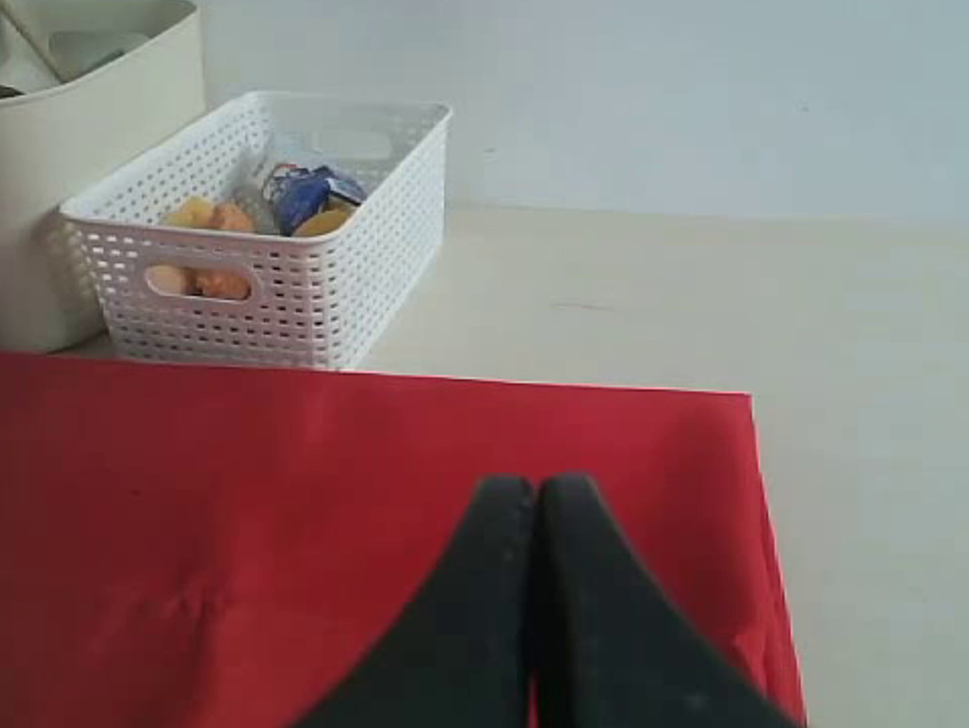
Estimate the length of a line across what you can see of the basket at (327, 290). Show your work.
Real span: about 22.2 cm
Edge pixels: (65, 218), (439, 238)
Span in the image = sqrt((439 - 65)^2 + (238 - 218)^2) = 375 px
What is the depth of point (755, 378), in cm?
52.0
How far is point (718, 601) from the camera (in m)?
0.36
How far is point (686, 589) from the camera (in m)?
0.37
